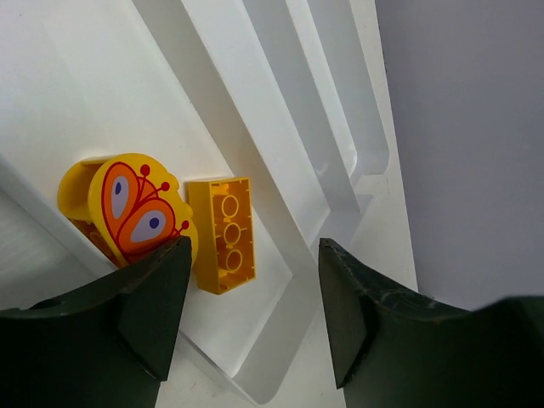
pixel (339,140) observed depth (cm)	33
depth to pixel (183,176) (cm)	19
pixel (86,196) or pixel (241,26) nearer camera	pixel (86,196)
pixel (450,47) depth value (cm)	42
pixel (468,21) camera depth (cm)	39
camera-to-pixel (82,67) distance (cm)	15
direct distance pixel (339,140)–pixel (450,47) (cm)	23
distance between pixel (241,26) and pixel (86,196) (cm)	16
